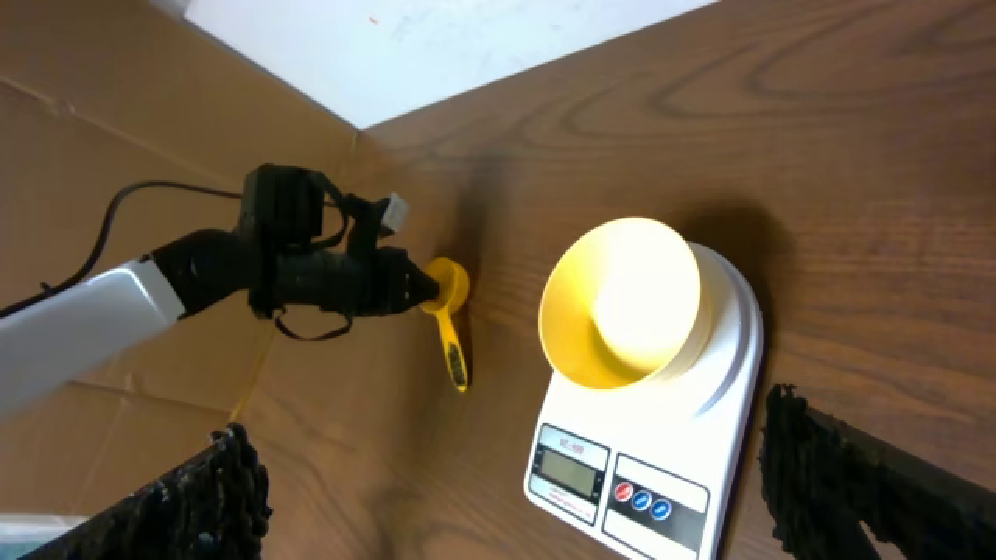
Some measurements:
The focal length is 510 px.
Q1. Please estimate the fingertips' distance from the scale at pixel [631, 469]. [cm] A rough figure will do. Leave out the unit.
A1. 28

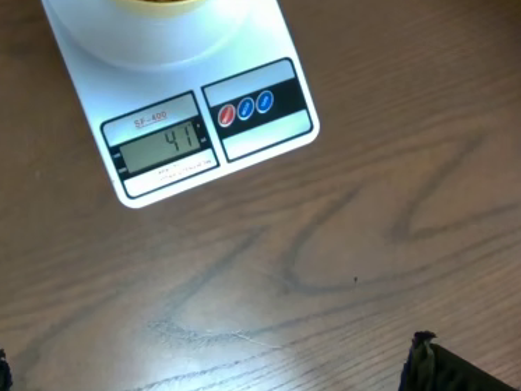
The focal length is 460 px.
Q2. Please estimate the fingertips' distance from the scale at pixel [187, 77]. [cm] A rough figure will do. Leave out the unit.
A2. 25

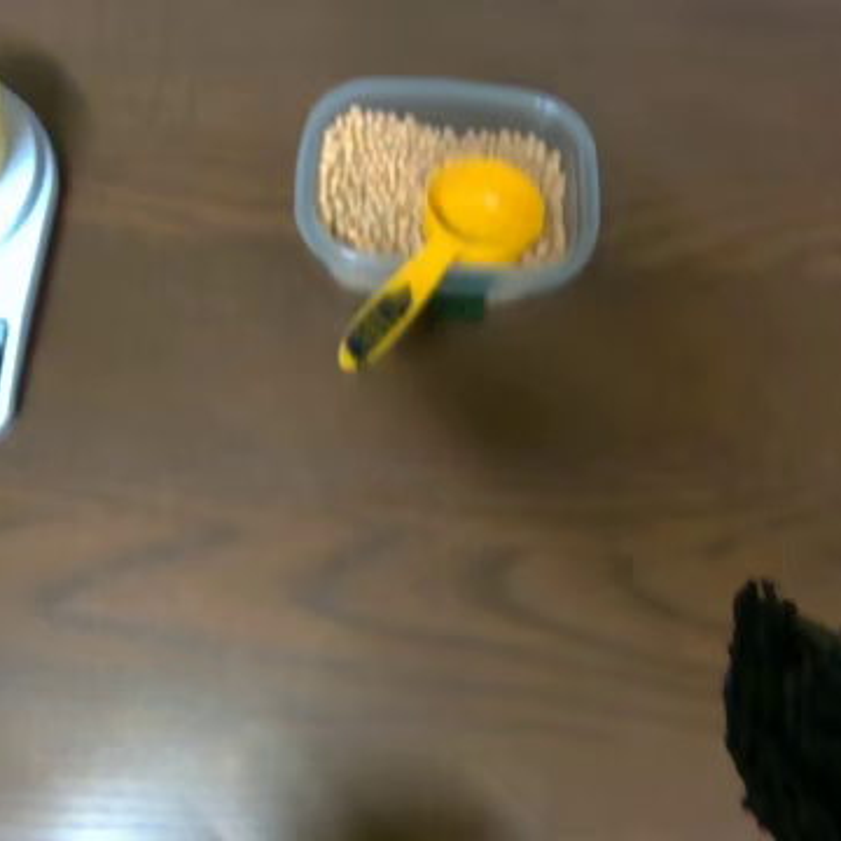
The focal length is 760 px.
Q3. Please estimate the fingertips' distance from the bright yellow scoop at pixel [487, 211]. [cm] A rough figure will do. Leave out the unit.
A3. 35

